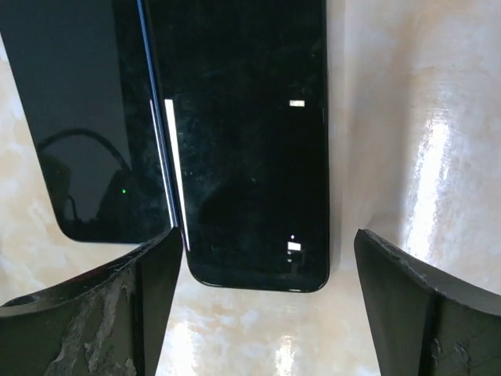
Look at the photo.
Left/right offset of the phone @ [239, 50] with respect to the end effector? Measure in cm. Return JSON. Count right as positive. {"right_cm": -1.1}
